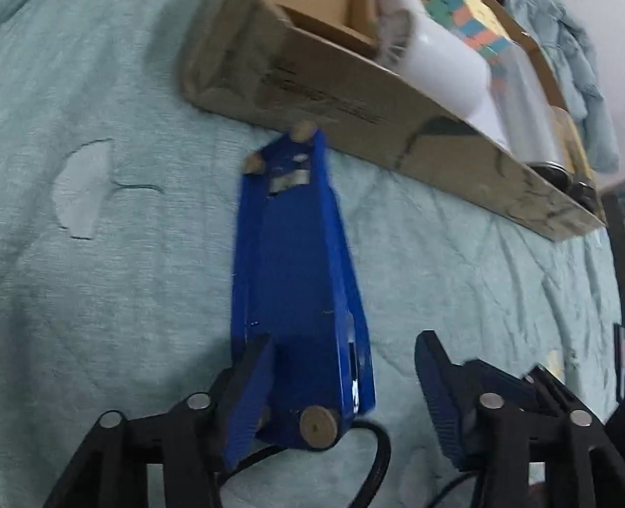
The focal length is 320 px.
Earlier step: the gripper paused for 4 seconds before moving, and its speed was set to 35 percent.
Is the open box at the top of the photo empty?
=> No, the open box has several things in it, including a white rounded object.
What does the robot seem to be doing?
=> It seems to be using its gripper to take hold of a long object lying on the fabric near a box.
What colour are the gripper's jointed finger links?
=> The gripper's jointed finger links are black.
Guess how far the low cardboard box seen at (347, 103) is from the lens.
=> about 0.160 metres
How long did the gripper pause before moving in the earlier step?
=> The gripper paused for 4 seconds.
